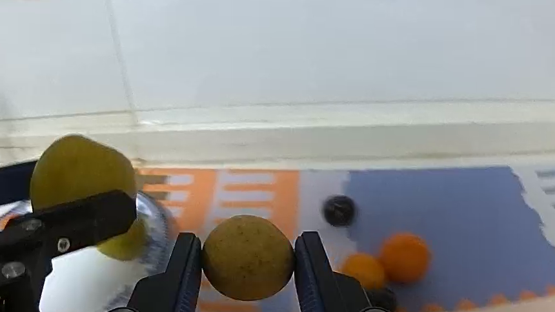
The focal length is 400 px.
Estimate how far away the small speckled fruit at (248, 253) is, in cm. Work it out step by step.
Physical size ≈ 2.6 cm
Opposite edges: (248, 215), (248, 301)
Size in pixels = 301 − 215 = 86 px
Distance from the camera = focal length × physical size / size in pixels = 400 × 2.6 / 86 = 12.1 cm
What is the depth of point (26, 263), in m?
0.105
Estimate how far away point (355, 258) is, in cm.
27.3
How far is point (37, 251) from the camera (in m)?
0.111
